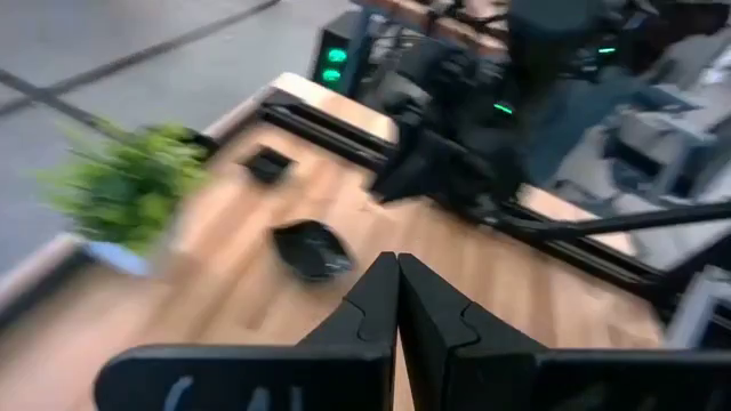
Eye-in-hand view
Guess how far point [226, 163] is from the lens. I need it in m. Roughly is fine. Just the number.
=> 0.53
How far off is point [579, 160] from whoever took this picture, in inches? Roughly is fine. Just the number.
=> 88
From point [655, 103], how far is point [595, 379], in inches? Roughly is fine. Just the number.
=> 107
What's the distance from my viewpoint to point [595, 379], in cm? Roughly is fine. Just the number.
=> 4
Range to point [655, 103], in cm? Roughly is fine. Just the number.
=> 212
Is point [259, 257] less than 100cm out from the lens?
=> Yes
